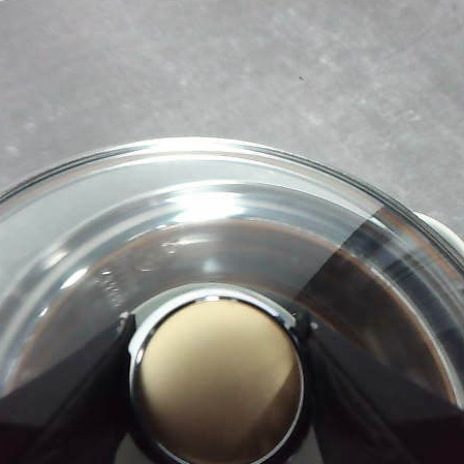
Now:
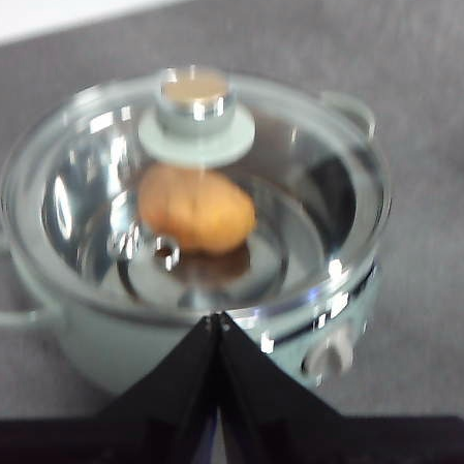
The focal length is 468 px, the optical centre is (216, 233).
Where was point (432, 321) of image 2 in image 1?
out of view
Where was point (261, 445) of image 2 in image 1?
on the gripper
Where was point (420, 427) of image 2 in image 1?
on the gripper
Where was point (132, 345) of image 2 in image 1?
out of view
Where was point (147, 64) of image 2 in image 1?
[133, 67]
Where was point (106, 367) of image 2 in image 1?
out of view
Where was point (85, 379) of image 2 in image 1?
out of view
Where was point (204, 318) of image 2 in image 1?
on the gripper
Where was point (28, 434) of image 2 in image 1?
on the gripper
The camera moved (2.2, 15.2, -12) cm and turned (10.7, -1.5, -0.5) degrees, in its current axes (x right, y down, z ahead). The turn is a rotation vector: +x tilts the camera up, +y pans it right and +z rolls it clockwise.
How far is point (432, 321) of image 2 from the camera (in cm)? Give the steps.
In image 1: out of view, so can't triangulate
Depth by eye ≈ 38.5 cm
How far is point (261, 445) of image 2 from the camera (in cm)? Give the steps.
In image 1: it moves with the camera, so can't triangulate
Depth by eye ≈ 7.0 cm
